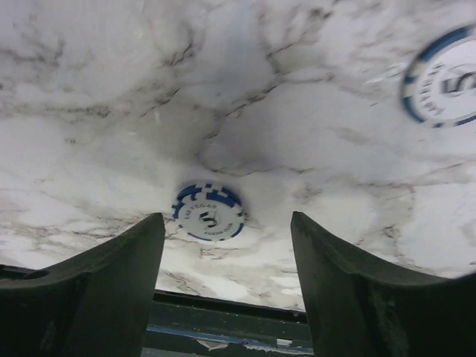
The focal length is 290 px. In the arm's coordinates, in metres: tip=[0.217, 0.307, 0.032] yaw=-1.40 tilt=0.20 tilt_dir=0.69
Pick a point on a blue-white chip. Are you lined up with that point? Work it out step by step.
Blue-white chip: at (439, 88)
Where the gripper would land: (230, 204)
Offset right in the image: about 0.084 m
Offset up in the image: about 0.064 m
Image right, in the arm's axes = (cos(yaw), sin(yaw)) = (cos(-1.40), sin(-1.40)) = (0.170, -0.985)
Image up, in the arm's axes = (-sin(yaw), cos(yaw)) = (0.985, 0.170)
Move = offset right * image right + offset up * image up = 0.084 * (0.170, -0.985) + 0.064 * (0.985, 0.170) = (0.077, -0.072) m
Target = tip + move = (0.217, 0.307) + (0.077, -0.072) = (0.294, 0.235) m
Length of the move = sqrt(0.077^2 + (-0.072)^2) = 0.105 m
Lined up (within 0.02 m)? 0.105 >= 0.02, so no
